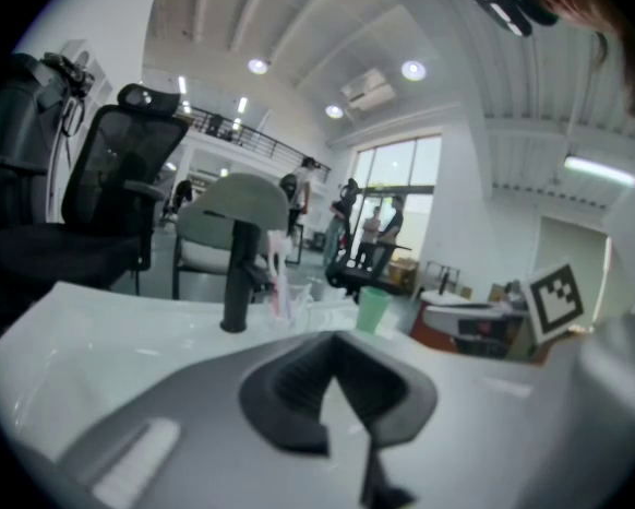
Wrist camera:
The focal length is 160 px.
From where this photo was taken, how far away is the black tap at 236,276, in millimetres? Somewhere near 236 millimetres.
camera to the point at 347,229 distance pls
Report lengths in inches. Approximately 44.2 inches.
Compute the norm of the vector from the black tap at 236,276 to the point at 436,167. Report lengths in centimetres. I'd say 509.3 centimetres.
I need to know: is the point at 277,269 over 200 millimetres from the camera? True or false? True.
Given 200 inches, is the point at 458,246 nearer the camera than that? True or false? True.
